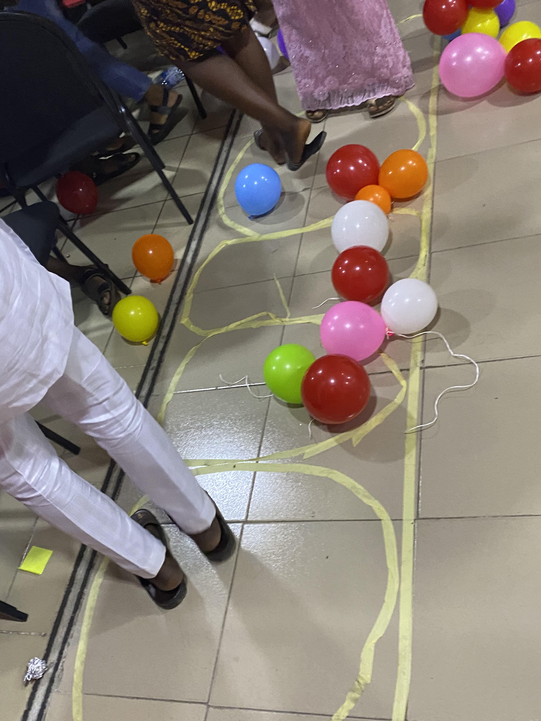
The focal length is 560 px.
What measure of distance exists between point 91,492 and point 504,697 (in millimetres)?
1018

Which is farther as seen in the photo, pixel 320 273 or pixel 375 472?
pixel 320 273

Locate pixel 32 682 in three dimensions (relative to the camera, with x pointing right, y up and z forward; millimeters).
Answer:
(-683, -926, 1592)

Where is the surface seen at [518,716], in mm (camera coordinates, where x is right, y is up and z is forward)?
(532, -763, 1189)

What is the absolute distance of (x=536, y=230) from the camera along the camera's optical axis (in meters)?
1.97

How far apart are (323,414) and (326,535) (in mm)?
348

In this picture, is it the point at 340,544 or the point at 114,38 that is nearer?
the point at 340,544

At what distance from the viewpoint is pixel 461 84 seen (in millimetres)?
2493

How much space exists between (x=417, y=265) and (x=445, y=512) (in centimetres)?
95

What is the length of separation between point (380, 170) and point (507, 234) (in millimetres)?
588

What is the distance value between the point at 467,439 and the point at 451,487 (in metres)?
0.15

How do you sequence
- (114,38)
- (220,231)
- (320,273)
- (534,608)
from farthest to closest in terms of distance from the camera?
(114,38) > (220,231) > (320,273) > (534,608)

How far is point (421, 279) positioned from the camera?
80.4 inches

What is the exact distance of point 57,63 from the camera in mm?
2195

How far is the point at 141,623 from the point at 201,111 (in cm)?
284

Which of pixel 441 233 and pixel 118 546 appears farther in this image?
pixel 441 233

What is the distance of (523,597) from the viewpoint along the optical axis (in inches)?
52.0

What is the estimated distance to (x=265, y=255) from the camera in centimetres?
242

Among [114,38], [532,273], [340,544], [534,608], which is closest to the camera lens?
[534,608]

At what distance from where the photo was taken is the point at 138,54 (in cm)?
421

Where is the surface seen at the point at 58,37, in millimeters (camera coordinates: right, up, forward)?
(-773, 1180, 2081)

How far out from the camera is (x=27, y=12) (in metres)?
2.08

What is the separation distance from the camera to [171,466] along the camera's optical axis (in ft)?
4.38
